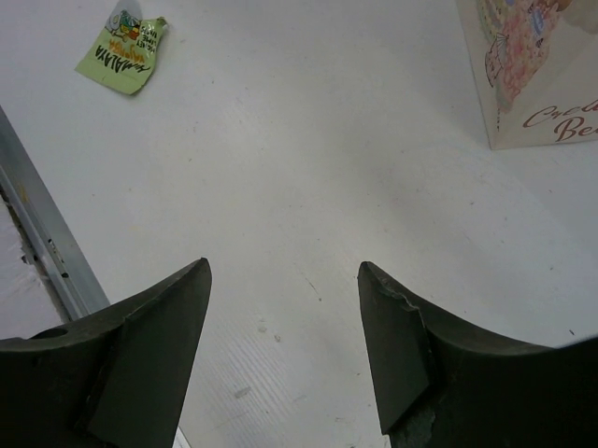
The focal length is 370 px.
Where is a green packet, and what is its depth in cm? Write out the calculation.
Pixel: (126, 51)
Opposite edges: (104, 85), (147, 20)
Size in pixels = sqrt((147 - 104)^2 + (85 - 20)^2) = 78 px
Physical size ≈ 8.3 cm
Depth = focal length * physical size / size in pixels = 370 * 8.3 / 78 = 39.4 cm
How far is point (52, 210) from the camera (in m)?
0.361
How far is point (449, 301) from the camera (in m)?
0.301
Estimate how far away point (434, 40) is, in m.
0.368
